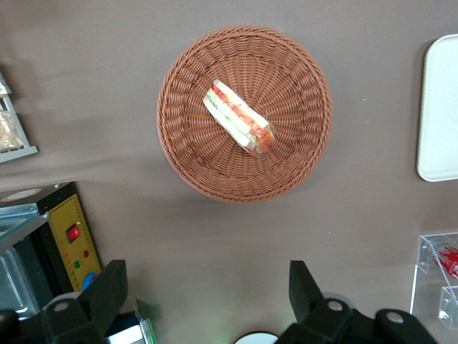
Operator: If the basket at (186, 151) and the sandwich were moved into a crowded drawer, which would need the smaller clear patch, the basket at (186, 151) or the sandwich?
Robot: the sandwich
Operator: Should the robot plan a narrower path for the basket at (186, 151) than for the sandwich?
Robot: no
